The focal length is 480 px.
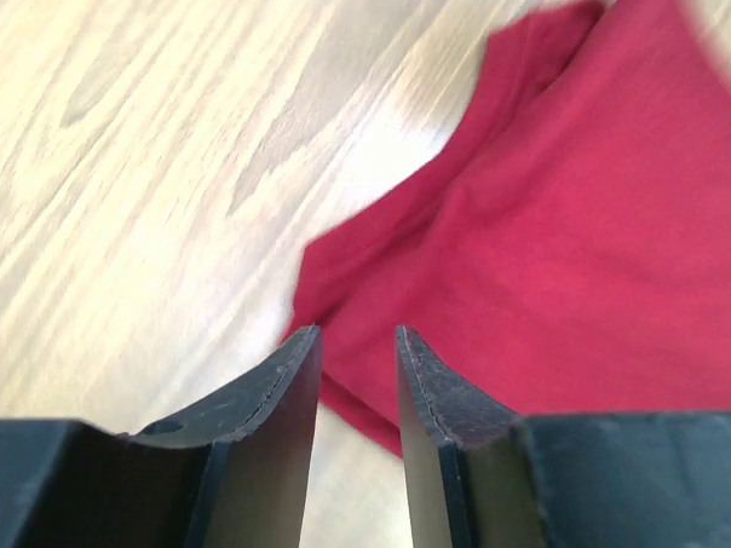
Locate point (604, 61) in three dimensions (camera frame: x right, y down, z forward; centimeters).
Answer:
(13.2, -11.8, 25.8)

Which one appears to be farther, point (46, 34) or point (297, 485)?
point (46, 34)

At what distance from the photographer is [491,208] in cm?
24.4

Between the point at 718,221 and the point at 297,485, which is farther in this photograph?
the point at 718,221

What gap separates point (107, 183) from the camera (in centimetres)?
24.4

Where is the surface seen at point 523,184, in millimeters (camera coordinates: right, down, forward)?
(83, -47, 246)

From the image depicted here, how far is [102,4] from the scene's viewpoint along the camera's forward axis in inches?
9.82

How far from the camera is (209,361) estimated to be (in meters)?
0.241

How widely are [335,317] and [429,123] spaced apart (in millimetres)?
114

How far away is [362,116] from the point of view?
25.2 centimetres

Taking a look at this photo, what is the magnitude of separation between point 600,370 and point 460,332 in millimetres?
81

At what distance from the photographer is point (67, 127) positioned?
0.245 metres

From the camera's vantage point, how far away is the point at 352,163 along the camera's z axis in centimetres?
25.1

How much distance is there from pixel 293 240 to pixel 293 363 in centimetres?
14.4

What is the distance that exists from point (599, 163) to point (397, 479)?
0.201 m

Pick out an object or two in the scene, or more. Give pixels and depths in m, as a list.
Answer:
- shirt (567, 229): 0.252 m

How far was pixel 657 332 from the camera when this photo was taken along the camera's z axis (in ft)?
0.828

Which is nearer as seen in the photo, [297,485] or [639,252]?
[297,485]
